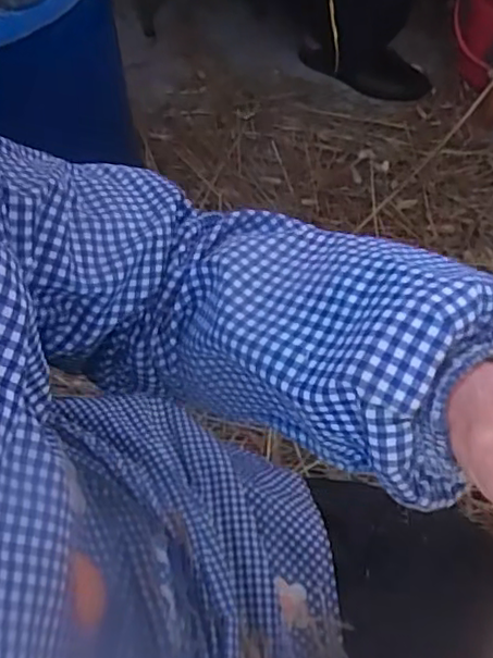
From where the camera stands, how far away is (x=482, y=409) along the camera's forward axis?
243mm

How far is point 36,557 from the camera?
0.896 feet

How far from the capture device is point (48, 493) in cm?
28.6

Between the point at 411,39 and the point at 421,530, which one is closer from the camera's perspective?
the point at 421,530

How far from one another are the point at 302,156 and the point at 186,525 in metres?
0.869

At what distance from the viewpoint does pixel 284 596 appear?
0.535 m

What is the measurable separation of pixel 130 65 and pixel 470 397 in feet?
4.129

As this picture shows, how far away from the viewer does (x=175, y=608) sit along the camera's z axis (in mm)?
464

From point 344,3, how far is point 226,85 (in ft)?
0.929

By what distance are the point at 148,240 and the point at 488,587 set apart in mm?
390

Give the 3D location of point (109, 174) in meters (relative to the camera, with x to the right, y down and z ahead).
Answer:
(-0.081, -0.091, 0.390)

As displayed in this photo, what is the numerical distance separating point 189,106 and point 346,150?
0.335 m

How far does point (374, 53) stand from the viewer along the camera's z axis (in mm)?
1293

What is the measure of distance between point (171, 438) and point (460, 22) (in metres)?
1.030

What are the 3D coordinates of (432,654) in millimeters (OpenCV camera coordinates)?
(138, 239, 539)

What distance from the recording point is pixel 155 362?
373 millimetres

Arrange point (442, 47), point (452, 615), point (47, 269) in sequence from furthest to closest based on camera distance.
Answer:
point (442, 47) → point (452, 615) → point (47, 269)

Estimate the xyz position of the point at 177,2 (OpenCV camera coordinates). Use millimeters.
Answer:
(-157, -750, 1477)

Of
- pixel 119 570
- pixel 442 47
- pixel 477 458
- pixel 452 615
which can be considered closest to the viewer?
pixel 477 458

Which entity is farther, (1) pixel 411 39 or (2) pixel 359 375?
(1) pixel 411 39

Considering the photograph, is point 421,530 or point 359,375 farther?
point 421,530

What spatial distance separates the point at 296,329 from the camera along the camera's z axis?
11.59 inches

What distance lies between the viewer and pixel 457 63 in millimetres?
1329
